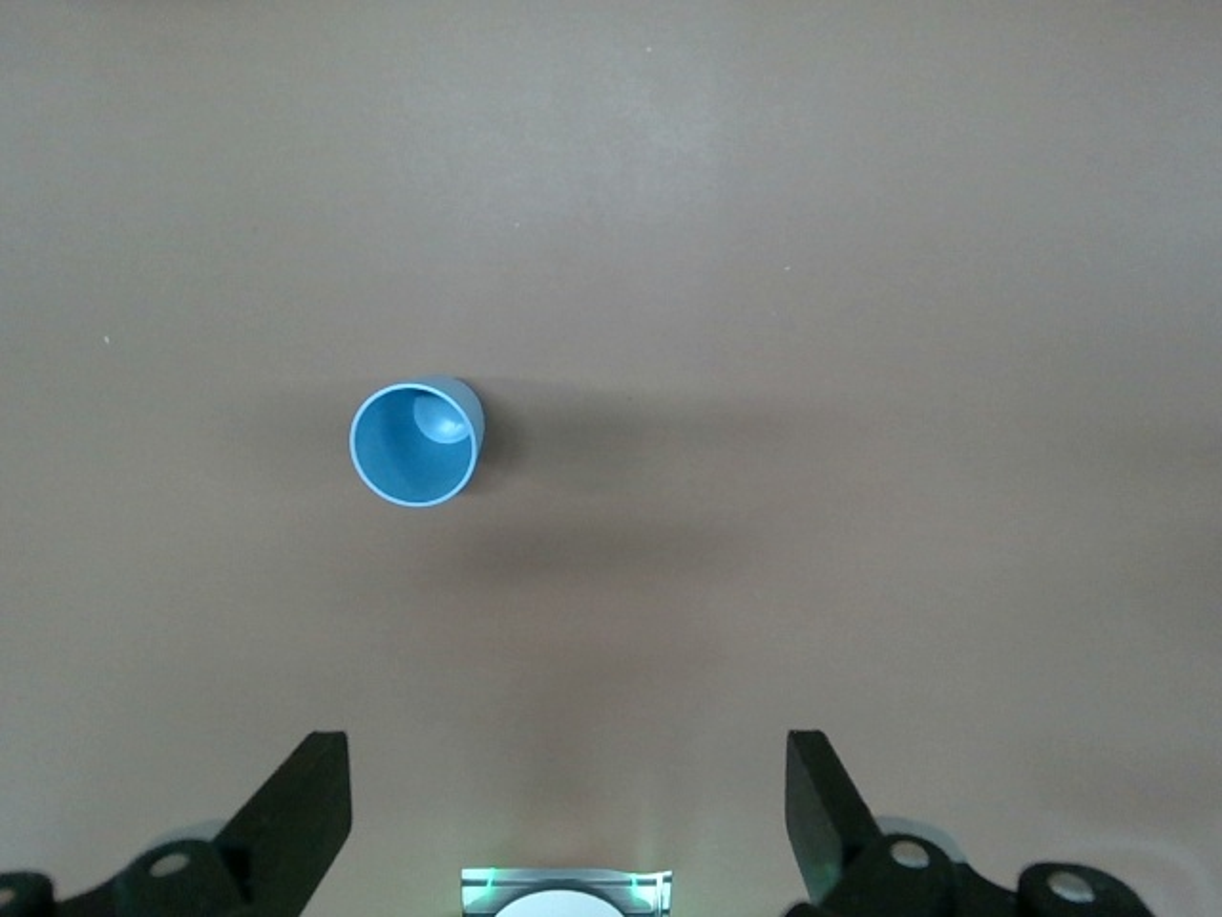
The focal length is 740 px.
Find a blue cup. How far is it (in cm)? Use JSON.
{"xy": [415, 444], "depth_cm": 54.0}
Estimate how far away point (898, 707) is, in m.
0.648
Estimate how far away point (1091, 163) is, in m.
0.512
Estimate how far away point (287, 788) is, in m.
0.126
